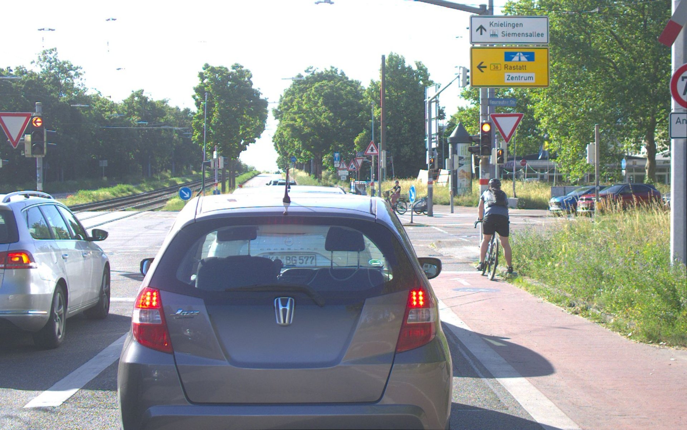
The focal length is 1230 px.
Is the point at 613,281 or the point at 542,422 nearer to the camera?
the point at 542,422

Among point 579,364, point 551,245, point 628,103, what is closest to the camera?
point 579,364

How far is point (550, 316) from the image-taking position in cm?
1518

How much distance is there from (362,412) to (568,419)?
10.1 ft

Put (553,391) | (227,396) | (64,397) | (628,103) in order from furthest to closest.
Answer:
(628,103) > (553,391) > (64,397) > (227,396)

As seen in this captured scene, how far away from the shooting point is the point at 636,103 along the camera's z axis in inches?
2890

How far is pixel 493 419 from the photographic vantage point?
837 cm

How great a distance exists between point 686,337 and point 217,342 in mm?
7860

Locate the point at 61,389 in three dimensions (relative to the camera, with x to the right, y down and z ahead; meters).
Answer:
(-2.14, 1.36, 9.38)

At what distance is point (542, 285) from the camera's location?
18989 millimetres

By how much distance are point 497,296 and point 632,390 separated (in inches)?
317

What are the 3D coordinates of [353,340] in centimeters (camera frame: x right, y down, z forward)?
(6, 60, 575)

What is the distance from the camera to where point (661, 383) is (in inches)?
397

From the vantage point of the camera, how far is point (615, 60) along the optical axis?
76807 millimetres

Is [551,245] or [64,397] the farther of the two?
[551,245]

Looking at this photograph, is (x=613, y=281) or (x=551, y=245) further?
(x=551, y=245)

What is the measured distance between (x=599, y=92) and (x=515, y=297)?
6212 centimetres

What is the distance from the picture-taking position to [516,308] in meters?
16.1

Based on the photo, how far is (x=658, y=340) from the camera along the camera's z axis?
12584 mm

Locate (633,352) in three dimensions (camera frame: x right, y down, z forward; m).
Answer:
(2.93, 1.41, 12.32)

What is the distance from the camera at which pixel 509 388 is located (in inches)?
383

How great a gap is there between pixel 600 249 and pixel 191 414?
13702mm

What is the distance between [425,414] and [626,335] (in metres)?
8.04
